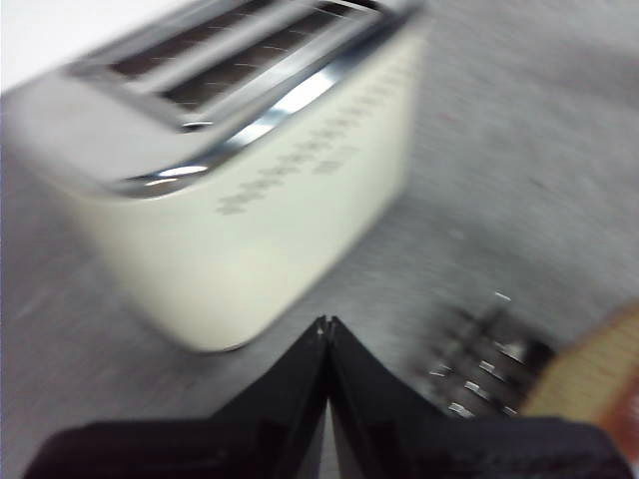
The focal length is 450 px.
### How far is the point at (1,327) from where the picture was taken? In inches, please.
14.7

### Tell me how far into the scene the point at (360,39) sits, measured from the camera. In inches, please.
10.5

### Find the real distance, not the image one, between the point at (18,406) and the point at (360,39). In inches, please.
13.7

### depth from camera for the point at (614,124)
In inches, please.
18.9

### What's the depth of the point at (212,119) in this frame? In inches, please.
8.6

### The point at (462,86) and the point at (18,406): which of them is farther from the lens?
point at (462,86)

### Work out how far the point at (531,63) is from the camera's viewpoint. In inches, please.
22.3

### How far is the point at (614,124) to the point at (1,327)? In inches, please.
24.1

